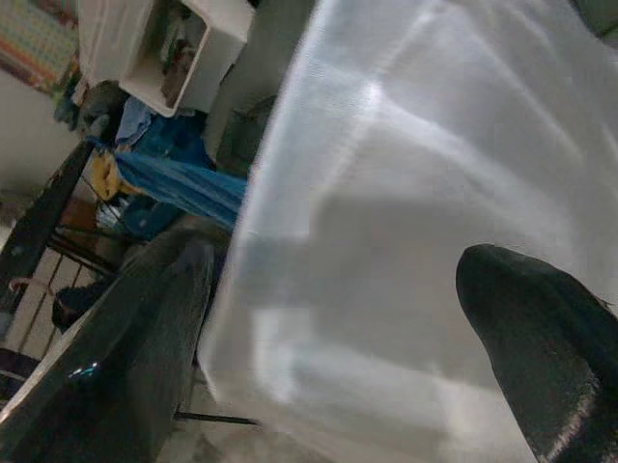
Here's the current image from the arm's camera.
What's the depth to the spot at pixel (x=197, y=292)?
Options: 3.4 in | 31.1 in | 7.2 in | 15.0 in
3.4 in
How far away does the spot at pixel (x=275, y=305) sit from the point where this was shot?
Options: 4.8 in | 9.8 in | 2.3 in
4.8 in
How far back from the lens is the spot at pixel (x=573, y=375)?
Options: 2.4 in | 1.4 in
2.4 in
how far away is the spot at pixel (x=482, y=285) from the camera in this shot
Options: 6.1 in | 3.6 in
3.6 in
